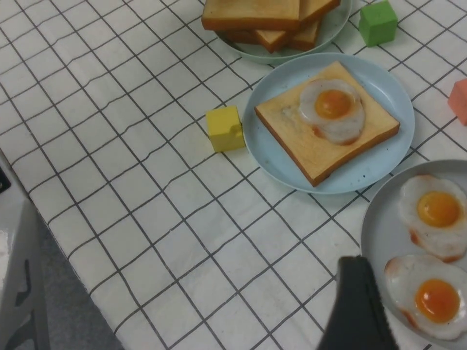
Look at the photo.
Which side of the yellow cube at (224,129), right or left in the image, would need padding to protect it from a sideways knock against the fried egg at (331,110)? Right
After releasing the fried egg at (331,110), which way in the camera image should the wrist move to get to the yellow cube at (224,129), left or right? Left
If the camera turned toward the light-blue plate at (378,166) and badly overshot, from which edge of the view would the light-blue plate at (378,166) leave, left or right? Left
